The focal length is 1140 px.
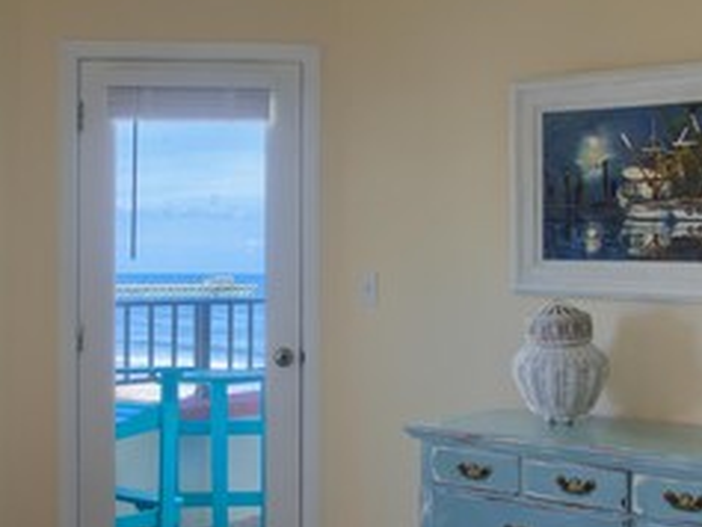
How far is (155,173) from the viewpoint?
12.9 feet

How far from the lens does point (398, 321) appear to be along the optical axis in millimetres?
3853

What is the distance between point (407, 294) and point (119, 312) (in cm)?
100

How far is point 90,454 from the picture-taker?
3937 millimetres

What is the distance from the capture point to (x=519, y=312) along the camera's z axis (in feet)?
11.7

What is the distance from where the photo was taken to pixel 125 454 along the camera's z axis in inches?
156

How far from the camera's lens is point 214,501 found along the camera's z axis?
158 inches

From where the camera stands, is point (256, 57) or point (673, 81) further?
point (256, 57)

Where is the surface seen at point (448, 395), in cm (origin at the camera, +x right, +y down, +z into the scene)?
(32, 43, 373)

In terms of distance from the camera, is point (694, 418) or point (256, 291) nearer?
point (694, 418)

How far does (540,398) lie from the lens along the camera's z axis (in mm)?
3120

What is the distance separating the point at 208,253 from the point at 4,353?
2.57 feet

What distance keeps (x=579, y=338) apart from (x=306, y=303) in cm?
116

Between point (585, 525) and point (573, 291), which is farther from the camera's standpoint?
point (573, 291)

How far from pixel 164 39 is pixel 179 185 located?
19.6 inches

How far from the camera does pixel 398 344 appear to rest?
385 cm

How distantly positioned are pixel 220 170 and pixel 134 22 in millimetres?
584

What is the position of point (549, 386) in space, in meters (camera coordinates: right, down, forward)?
(0.53, 0.33, 3.09)

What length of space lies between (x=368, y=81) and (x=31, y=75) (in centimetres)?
117

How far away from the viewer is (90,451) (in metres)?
3.94

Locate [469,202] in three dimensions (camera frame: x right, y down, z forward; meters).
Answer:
(0.38, -0.19, 3.68)
